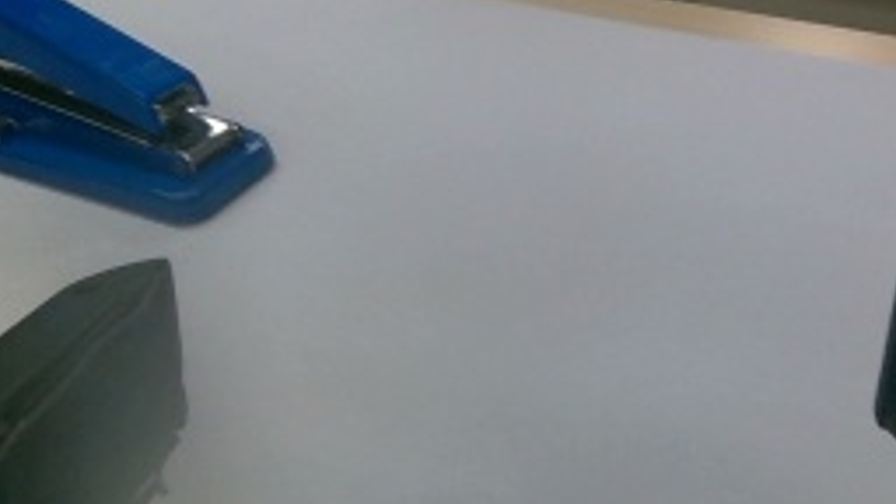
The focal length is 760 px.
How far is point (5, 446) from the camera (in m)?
0.059
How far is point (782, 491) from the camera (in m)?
0.171
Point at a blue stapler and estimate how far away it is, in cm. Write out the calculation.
Pixel: (71, 110)
Edge pixels: (57, 185), (110, 26)
Size in pixels = sqrt((110 - 57)**2 + (185 - 26)**2) = 168 px
Physical size ~ 5.7 cm
Depth = focal length * physical size / size in pixels = 760 * 5.7 / 168 = 25.8 cm
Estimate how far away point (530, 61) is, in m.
0.348
